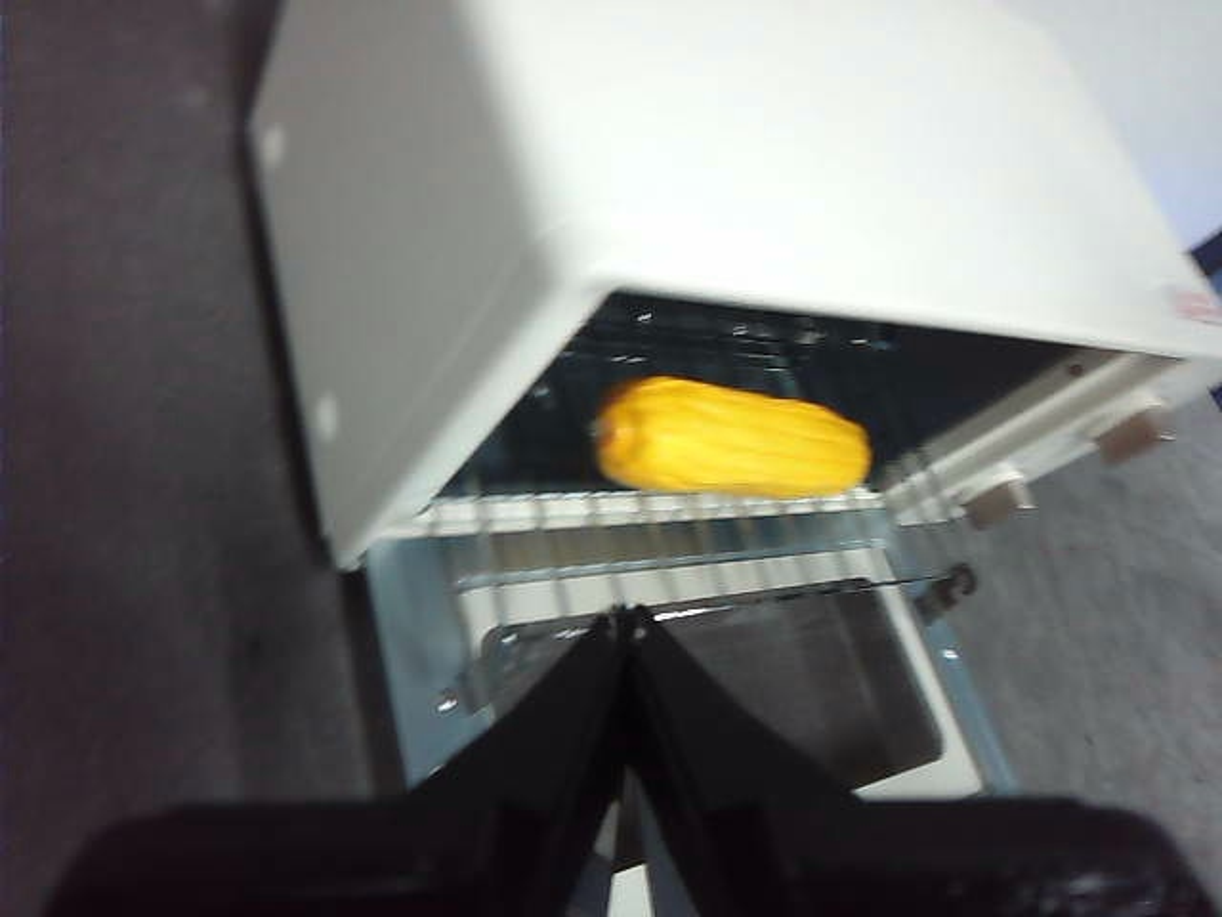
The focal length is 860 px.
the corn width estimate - 4 centimeters
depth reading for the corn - 29 centimeters
